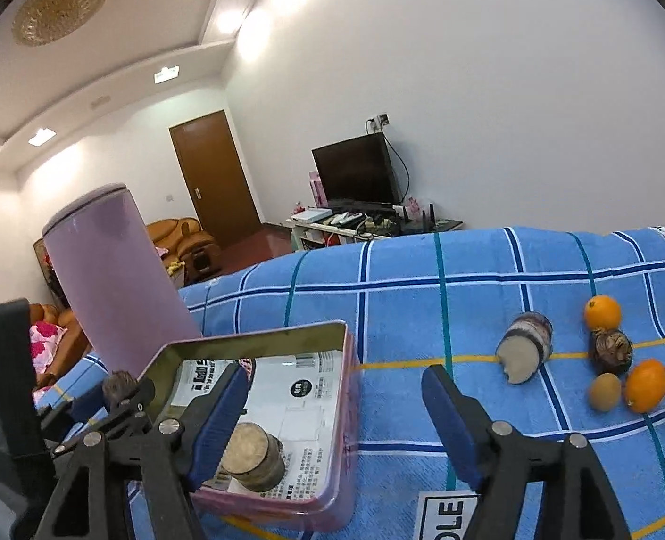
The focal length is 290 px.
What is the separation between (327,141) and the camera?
217.6 cm

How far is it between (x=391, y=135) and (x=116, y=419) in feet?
5.931

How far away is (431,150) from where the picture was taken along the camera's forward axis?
141.1 centimetres

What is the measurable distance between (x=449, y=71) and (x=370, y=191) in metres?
0.915

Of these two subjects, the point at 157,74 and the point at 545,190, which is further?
the point at 157,74

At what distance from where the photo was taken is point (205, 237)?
310.7 centimetres

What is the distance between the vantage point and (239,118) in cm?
353.5

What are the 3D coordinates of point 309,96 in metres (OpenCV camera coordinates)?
(-0.186, -1.430, 2.077)

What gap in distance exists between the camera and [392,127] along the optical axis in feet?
5.155

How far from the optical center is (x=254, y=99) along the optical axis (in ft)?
9.610

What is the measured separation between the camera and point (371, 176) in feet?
5.667

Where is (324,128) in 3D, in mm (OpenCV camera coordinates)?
(-66, -1135, 2134)

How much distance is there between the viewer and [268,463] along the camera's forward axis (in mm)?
141

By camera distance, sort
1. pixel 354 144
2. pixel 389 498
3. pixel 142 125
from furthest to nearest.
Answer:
pixel 142 125, pixel 354 144, pixel 389 498

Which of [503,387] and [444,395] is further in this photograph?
[503,387]

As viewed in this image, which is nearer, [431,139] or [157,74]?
[431,139]

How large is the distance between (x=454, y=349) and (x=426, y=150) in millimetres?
1489

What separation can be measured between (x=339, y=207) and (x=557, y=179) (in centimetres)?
153.2

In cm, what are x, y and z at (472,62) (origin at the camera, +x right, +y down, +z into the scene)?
(62.5, -96.0, 95.2)

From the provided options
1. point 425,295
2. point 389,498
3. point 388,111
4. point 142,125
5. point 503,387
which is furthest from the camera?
point 142,125

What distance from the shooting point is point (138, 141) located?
3.184m

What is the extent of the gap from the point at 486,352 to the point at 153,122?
4.654 metres

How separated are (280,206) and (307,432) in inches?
140.30
